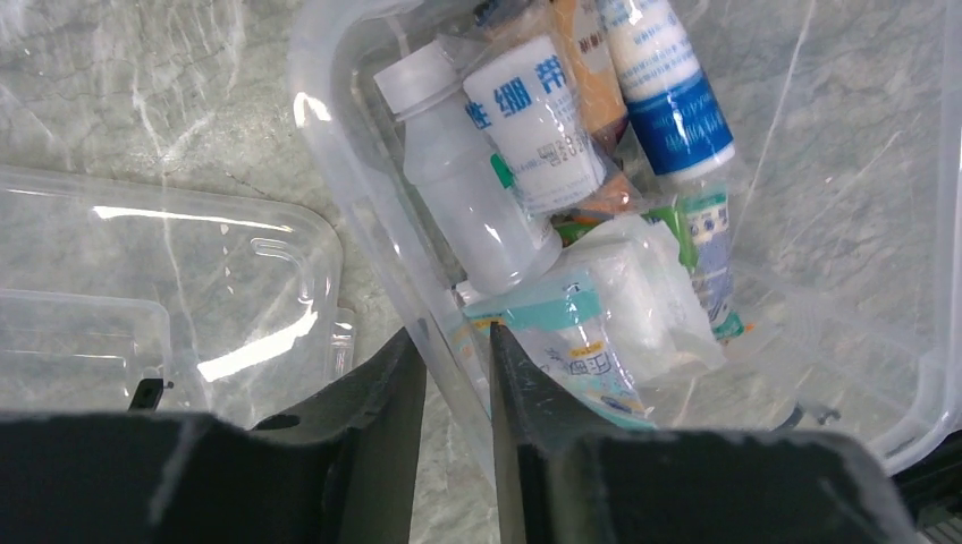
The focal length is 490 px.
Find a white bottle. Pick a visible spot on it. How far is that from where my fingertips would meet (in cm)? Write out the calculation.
Where the fingertips would meet: pixel (459, 332), depth: about 14.9 cm
White bottle: pixel (506, 243), depth: about 19.8 cm
Ahead = object depth - fingertip depth = 19.8 - 14.9 = 4.9 cm
Right of the fingertips: about 1.7 cm
Down from the fingertips: about -3.0 cm
Straight-line distance = sqrt(ahead^2 + right^2 + down^2) = sqrt(4.9^2 + 1.7^2 + (-3.0)^2) = 6.0 cm
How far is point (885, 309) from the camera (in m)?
0.324
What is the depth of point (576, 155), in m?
0.161
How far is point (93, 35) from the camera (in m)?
0.182
